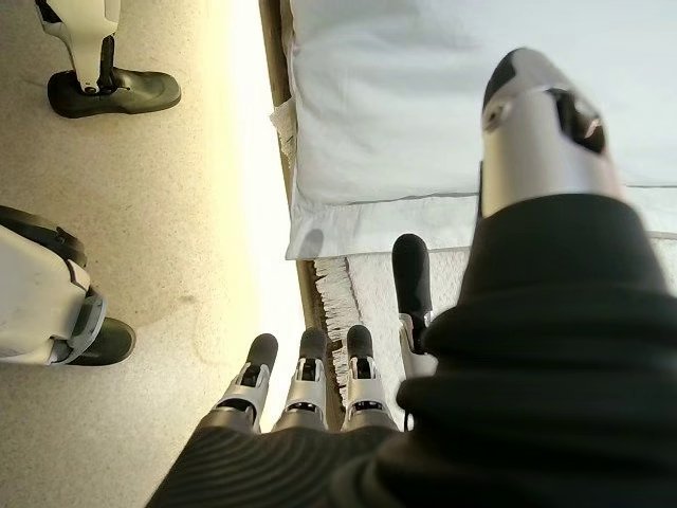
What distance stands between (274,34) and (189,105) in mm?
225

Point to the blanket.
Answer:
[370, 286]

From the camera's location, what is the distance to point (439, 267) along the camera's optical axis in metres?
0.282

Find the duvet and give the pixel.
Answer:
(424, 105)

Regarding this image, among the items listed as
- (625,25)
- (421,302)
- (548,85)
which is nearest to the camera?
(548,85)

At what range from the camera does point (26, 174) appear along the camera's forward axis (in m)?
0.468

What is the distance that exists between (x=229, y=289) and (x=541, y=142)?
513 mm

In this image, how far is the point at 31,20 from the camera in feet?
1.648

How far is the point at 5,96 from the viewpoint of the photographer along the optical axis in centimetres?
48.2

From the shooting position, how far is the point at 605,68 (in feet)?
0.781

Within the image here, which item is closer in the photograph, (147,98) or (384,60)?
(384,60)

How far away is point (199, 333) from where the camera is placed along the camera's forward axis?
0.495m

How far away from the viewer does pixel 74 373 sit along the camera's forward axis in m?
0.445

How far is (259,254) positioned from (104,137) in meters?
0.301

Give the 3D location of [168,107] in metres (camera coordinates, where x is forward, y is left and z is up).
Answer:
(0.546, 0.283, 0.254)

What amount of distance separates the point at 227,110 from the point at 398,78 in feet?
1.303

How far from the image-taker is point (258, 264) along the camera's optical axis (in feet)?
1.777

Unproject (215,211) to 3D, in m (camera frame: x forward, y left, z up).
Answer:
(0.537, 0.202, 0.079)
